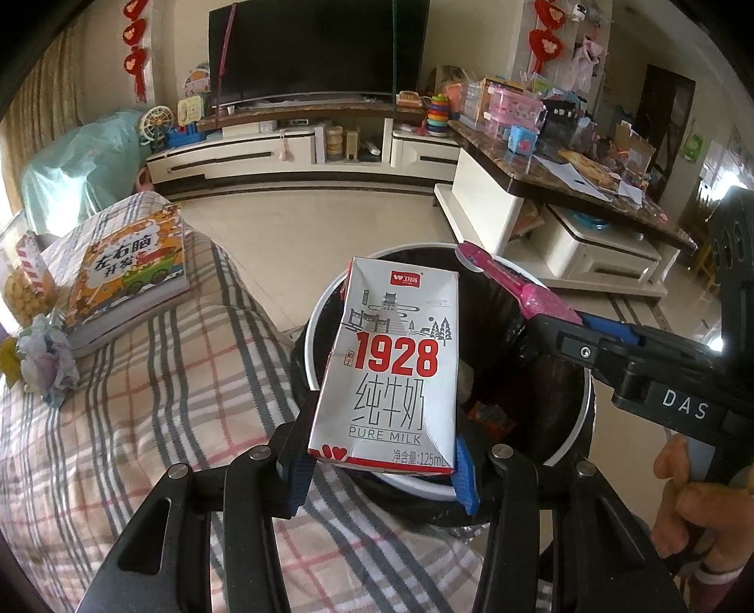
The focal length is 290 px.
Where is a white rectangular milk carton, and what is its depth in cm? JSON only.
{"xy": [386, 407], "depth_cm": 9.2}
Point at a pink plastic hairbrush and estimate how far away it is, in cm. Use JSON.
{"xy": [535, 299], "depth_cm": 14.3}
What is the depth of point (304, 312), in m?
0.914
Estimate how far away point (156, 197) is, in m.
0.384
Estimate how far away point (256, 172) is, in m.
1.351
